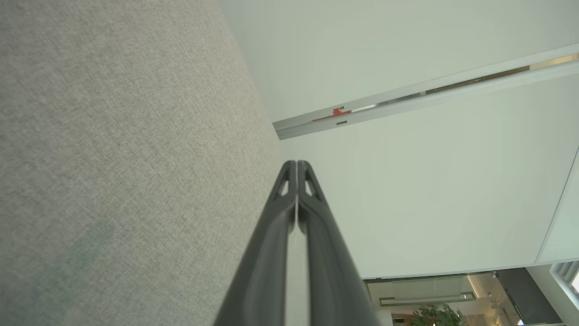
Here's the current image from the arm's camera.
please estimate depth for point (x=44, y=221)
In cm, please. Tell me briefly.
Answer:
It's roughly 10.9 centimetres from the lens.
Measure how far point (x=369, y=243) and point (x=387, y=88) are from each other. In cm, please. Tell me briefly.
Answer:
Around 73.4 centimetres, point to point.
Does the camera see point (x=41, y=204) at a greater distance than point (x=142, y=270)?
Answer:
No.
